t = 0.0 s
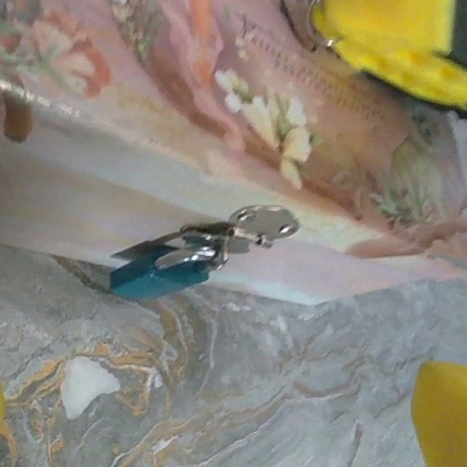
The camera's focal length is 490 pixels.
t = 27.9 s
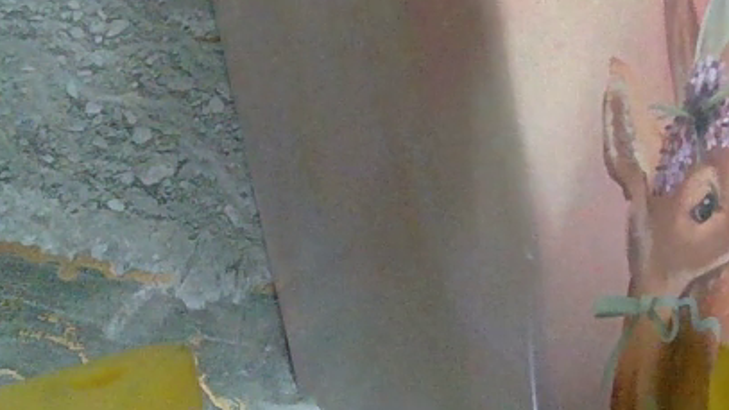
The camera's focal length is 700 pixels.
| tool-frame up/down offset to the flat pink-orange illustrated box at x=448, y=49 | 4.6 centimetres up |
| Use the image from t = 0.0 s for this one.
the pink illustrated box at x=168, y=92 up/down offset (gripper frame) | 4.6 centimetres up |
